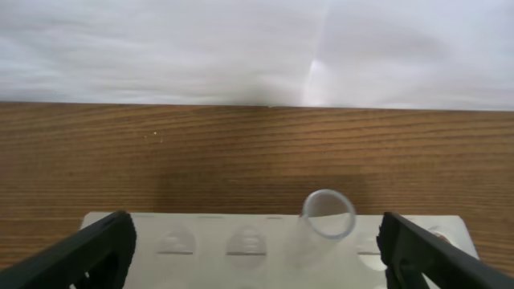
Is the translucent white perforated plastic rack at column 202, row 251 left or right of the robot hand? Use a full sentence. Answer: Aligning the TCP with the translucent white perforated plastic rack at column 202, row 251 requires a shift to the left.
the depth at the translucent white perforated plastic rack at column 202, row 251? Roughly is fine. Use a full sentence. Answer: In camera coordinates, the translucent white perforated plastic rack at column 202, row 251 has a depth of 12 centimetres.
